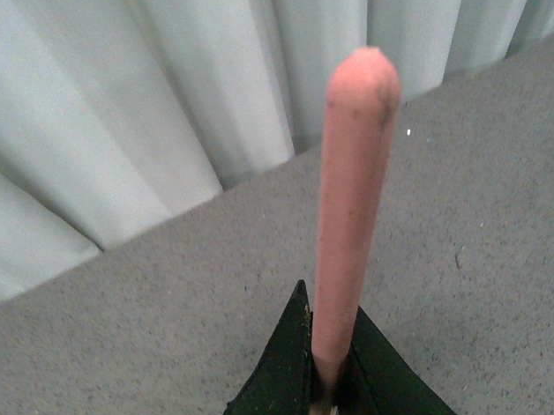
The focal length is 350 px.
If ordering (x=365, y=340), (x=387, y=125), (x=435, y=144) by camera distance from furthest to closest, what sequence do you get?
(x=435, y=144) > (x=365, y=340) > (x=387, y=125)

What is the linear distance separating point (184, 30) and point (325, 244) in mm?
331

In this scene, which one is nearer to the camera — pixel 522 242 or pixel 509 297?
pixel 509 297

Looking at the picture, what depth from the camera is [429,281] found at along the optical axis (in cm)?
33.6

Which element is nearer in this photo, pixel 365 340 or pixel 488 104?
pixel 365 340

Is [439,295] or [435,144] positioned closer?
[439,295]

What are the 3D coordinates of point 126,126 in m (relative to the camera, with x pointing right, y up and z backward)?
(-0.139, 0.075, -0.324)

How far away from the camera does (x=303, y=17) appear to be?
0.381 meters

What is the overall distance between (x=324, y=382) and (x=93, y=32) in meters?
0.292

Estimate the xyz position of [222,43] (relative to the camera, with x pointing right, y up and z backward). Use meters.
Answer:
(-0.051, 0.156, -0.334)

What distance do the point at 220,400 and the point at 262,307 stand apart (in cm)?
9.1

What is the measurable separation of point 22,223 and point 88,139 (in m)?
0.114

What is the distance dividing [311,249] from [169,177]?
0.177 m

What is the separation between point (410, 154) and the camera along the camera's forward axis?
0.428 meters

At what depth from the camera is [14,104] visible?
0.286 metres

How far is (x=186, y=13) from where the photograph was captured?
0.312m

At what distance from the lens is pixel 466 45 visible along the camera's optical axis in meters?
0.489

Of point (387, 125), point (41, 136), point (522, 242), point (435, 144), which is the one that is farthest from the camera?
point (435, 144)

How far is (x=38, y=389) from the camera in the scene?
1.134 ft

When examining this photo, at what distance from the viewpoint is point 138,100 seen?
0.318m

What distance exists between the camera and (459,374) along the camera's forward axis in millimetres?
289

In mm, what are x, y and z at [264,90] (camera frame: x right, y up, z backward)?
(-14, 126, -379)

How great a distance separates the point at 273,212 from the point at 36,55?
0.859ft
